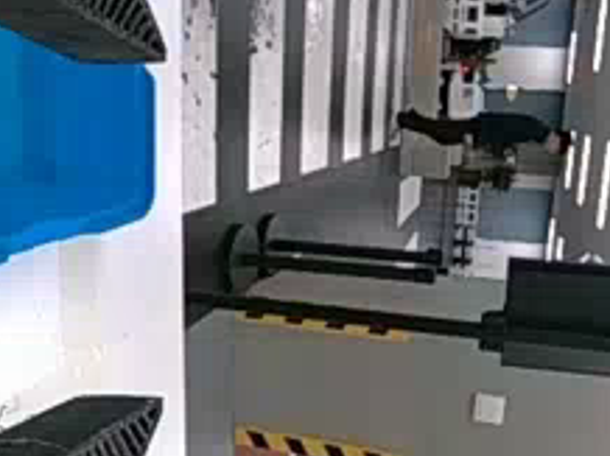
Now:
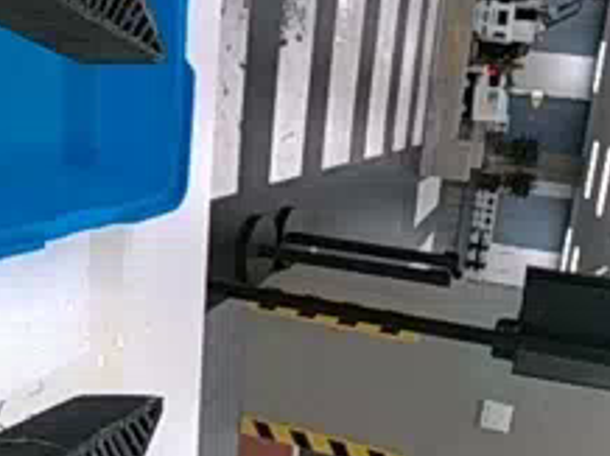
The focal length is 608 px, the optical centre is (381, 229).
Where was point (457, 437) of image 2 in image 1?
[452, 433]
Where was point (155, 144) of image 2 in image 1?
[118, 153]
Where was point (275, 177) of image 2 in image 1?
[254, 185]
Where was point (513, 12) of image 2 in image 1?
[482, 8]
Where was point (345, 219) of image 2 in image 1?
[328, 223]
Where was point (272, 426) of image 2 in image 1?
[267, 435]
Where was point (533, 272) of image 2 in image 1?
[516, 264]
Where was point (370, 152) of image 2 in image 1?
[349, 155]
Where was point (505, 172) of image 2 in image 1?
[484, 167]
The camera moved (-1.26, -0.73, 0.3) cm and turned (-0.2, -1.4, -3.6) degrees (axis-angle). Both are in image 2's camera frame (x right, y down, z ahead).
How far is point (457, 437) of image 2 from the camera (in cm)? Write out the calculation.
In image 1: (452, 433)
Lens distortion: small
Corrected for the turn = (452, 433) rotated by (0.2, 1.4, 3.6) degrees = (454, 436)
Parallax in x = 454 - 457 = -3 px, too small to triangulate
Depth ≈ 258.1 cm
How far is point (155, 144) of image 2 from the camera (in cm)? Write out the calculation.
In image 1: (118, 153)
Lens distortion: small
Corrected for the turn = (118, 153) rotated by (0.2, 1.4, 3.6) degrees = (141, 136)
Parallax in x = 141 - 155 = -14 px
Pixels from centre = 141 - 381 = -240 px
Depth = (focal length × move right - pixels from centre × move ahead) / parallax = (608 × (-1.26) - (-240) × 0.3) / (-14) = (-766.08 - (-72)) / (-14) = -694.08 / (-14) = 49.6 cm
